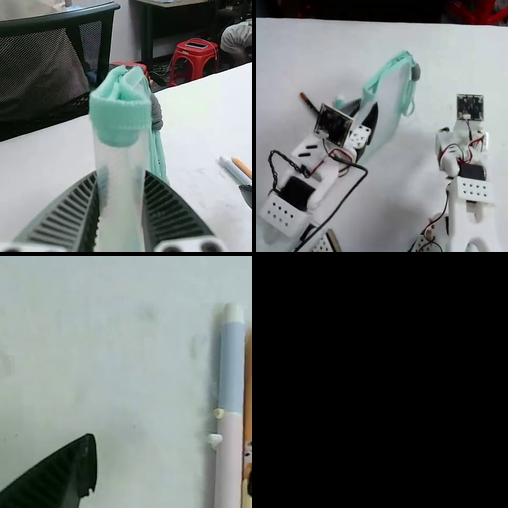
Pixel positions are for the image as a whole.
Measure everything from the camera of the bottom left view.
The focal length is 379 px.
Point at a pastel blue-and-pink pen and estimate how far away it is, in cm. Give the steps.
Pixel: (225, 446)
Opposite edges: (213, 447), (242, 448)
Size in the image = √((242 − 213)² + (448 − 447)²) = 29 px
Real size ≈ 1.4 cm
Distance from the camera = focal length × real size / size in the image = 379 × 1.4 / 29 = 18.3 cm
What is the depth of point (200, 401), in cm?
20.4
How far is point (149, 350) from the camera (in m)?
0.214
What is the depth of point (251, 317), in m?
0.223
